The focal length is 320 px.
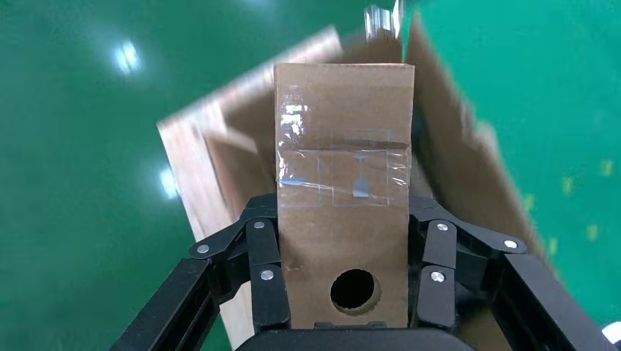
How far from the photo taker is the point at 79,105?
0.64 meters

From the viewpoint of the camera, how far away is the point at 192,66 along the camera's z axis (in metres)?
0.60

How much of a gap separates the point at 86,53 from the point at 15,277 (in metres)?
0.50

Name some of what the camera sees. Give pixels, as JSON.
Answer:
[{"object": "box", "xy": [342, 211]}, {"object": "carton", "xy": [469, 182]}]

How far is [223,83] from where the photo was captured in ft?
1.93

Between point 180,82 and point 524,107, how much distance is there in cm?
59.5

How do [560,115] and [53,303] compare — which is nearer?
[560,115]

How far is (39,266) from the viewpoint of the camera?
667 millimetres

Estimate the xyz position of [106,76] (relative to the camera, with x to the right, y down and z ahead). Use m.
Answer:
(-0.409, -0.206, 0.631)

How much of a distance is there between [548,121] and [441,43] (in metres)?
0.20

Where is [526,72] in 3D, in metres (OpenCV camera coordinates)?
(0.333, -0.166, 0.490)

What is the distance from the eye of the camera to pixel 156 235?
0.62m

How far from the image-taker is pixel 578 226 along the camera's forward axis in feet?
1.58

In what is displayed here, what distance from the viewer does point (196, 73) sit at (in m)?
0.60

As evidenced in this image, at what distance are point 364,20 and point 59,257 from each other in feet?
2.50

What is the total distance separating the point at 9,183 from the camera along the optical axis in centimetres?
67.6
